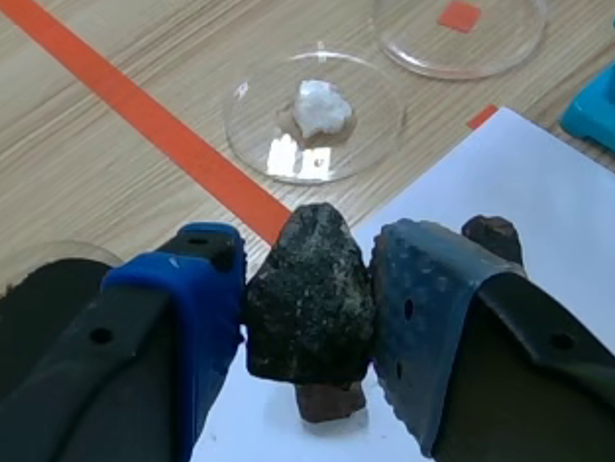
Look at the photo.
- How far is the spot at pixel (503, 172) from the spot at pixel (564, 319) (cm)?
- 27.3 cm
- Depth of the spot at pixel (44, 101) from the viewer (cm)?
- 41.8 cm
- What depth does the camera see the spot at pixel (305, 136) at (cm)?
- 38.6 cm
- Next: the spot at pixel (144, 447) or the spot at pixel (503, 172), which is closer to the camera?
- the spot at pixel (144, 447)
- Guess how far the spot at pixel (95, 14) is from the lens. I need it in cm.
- 45.9 cm
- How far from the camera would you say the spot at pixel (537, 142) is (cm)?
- 37.9 cm
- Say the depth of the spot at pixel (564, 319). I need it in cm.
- 10.5 cm
